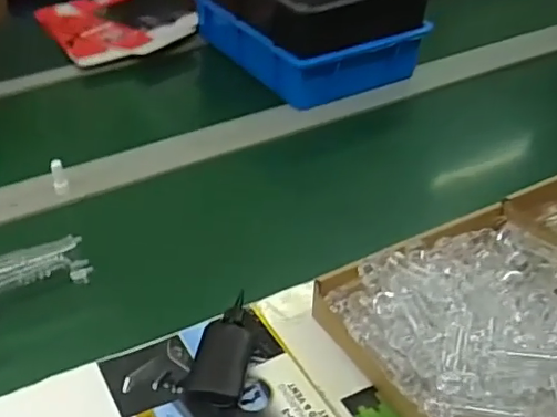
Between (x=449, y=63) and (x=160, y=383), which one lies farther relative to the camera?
(x=449, y=63)

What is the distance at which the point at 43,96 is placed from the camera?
45.58 inches

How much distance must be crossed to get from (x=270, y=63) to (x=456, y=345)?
0.654 m

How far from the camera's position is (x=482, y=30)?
143.2 centimetres

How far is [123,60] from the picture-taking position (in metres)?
1.226

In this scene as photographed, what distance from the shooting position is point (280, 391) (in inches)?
23.94

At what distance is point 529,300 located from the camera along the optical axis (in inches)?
25.82

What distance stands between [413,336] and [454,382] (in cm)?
5.6

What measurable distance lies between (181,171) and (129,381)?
0.423 meters

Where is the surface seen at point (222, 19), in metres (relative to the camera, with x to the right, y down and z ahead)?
(-0.111, -0.350, 1.195)

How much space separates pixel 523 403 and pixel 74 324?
19.97 inches

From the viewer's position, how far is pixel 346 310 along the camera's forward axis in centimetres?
63.8

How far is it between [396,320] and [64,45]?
971 millimetres

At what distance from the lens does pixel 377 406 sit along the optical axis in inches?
23.58

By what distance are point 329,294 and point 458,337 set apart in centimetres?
13.8

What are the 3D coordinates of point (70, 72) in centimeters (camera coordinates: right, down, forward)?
(-40.4, -26.0, 118.7)

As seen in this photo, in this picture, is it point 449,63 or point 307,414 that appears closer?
point 307,414

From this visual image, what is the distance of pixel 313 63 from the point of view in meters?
1.048

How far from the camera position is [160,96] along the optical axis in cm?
131.5

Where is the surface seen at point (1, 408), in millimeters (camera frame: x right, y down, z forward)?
(-272, 196, 563)
